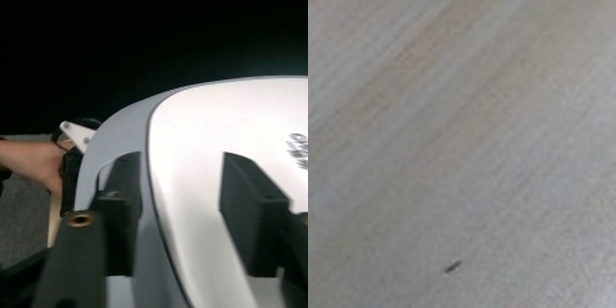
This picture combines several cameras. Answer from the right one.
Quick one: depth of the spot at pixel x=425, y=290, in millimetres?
97 millimetres.

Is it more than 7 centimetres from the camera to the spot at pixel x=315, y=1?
Yep.

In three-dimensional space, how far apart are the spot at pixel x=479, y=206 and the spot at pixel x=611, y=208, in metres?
0.020 metres.

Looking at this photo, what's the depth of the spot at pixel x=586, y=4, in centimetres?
12.3 centimetres.

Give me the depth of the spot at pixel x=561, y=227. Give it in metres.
0.104 metres.

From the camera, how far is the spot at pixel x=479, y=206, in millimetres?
104 millimetres.

